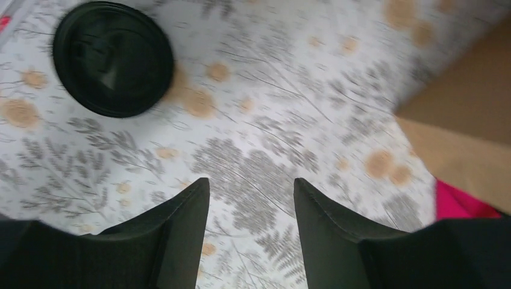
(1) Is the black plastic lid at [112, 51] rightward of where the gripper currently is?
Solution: No
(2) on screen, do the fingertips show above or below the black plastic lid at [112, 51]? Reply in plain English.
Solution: The fingertips appear below the black plastic lid at [112, 51] in the image.
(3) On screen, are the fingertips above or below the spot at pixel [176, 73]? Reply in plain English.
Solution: The fingertips appear below the spot at pixel [176, 73] in the image.
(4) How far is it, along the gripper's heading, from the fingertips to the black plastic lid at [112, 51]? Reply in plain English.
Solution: Ignoring sideways offset, the black plastic lid at [112, 51] is ahead of the fingertips along the tool axis by 12.4 centimetres.
